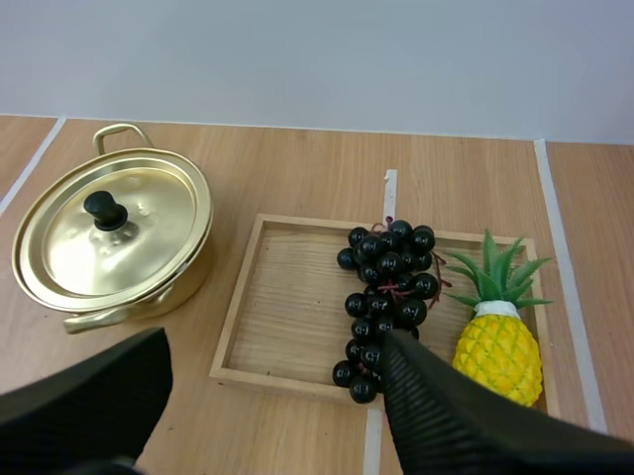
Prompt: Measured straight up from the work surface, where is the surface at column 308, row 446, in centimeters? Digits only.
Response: 0.0

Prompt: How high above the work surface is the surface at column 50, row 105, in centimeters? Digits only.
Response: 2.2

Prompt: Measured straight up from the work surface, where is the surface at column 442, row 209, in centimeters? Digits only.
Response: 0.0

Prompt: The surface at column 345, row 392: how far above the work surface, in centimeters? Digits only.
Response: 2.3

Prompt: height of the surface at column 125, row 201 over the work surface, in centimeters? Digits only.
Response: 7.5

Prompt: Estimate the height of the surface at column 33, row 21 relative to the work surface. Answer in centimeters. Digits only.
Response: 13.6

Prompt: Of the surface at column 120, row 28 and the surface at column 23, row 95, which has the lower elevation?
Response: surface at column 23, row 95

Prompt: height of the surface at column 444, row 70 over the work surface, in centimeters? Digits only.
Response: 8.7

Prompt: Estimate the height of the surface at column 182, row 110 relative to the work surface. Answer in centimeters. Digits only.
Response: 2.1

